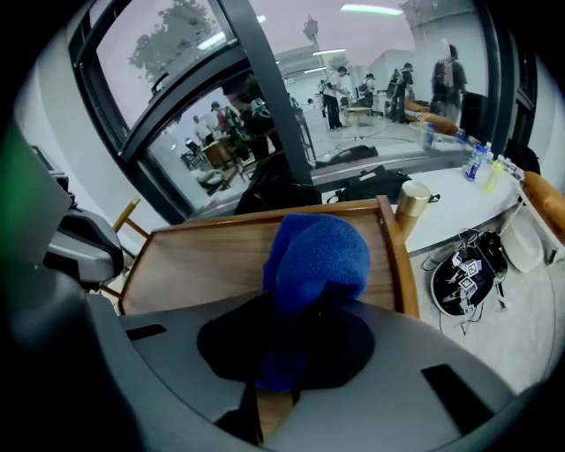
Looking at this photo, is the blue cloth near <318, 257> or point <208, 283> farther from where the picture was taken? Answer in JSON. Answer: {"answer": "point <208, 283>"}
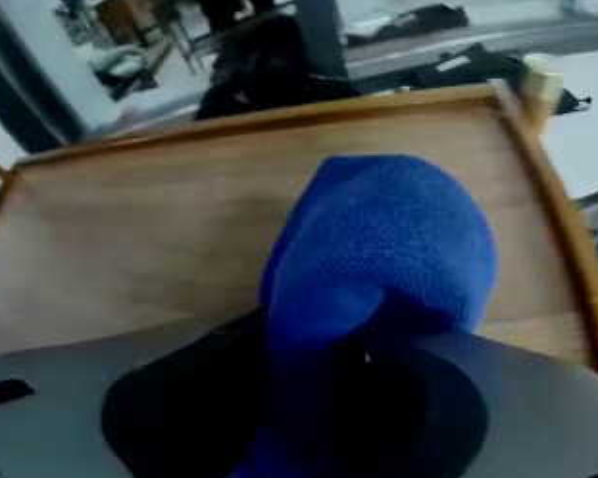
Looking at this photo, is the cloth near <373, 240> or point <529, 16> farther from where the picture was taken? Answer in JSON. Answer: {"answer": "point <529, 16>"}
